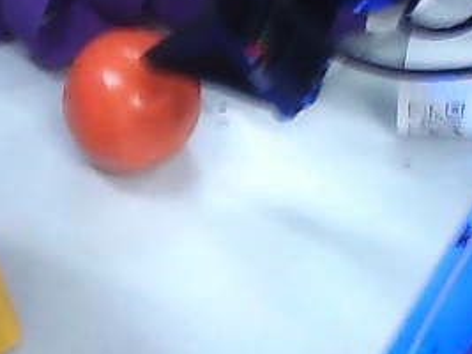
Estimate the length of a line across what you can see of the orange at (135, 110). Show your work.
Actual size ≈ 7.7 cm
Opposite edges: (84, 45), (172, 157)
Apparent size = sqrt((172 - 84)^2 + (157 - 45)^2) = 142 px
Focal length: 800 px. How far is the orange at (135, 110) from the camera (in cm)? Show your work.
Distance from the camera = focal length * actual size / apparent size = 800 * 7.7 / 142 = 43.4 cm
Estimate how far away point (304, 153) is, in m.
0.47
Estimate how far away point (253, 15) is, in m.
0.31
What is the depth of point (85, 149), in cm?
44.1
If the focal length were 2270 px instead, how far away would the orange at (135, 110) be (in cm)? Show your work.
Distance from the camera = focal length * actual size / apparent size = 2270 * 7.7 / 142 = 123.1 cm
